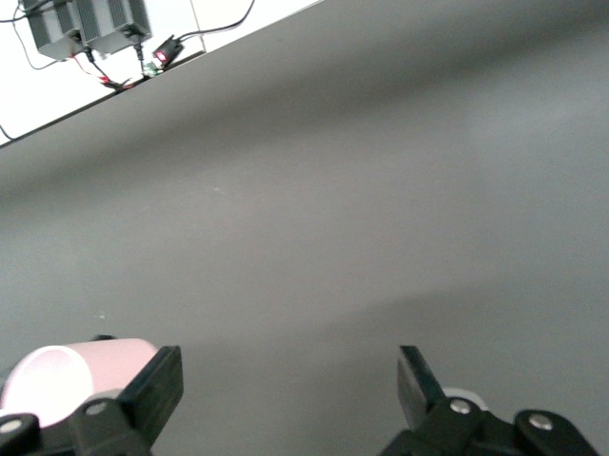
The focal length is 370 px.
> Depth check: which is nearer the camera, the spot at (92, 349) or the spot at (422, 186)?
The spot at (92, 349).
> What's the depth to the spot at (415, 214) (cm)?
58.9 centimeters.
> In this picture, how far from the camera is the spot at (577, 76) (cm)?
51.7 centimeters.
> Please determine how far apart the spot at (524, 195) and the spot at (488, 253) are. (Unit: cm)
10.1 centimeters.
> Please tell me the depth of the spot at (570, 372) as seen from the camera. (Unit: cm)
55.0 centimeters.
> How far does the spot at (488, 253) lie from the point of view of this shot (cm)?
56.5 centimeters.
